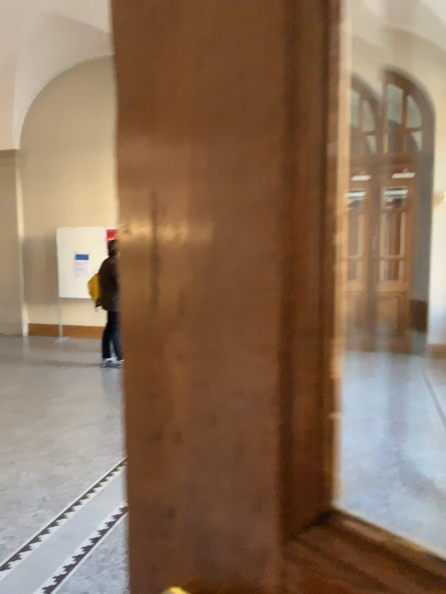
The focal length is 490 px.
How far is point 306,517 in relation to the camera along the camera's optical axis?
24 cm

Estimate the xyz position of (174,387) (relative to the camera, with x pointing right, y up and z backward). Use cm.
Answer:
(-3, -6, -29)

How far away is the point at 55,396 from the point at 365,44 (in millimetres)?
4393

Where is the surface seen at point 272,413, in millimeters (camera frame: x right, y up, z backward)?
(24, -59, -237)

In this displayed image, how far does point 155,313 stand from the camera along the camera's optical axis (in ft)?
0.97

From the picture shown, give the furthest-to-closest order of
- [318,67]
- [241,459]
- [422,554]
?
[241,459]
[318,67]
[422,554]

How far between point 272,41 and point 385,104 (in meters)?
1.63

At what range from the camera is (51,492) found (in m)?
3.18

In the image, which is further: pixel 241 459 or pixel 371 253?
pixel 371 253

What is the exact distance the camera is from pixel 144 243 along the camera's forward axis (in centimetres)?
30

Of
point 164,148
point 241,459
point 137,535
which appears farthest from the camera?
point 137,535

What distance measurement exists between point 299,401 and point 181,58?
0.62ft

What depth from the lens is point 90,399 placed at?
16.0ft

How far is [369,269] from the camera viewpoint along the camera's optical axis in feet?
5.58

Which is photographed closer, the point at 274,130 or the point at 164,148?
the point at 274,130

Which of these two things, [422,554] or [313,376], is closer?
[422,554]

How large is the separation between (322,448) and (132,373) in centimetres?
14

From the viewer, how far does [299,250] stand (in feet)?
0.75

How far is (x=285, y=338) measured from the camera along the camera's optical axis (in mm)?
237

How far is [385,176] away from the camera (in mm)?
1699

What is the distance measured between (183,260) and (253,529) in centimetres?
15

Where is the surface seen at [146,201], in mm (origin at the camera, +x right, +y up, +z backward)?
(-45, 53, -292)

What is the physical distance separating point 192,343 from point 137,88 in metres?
0.16
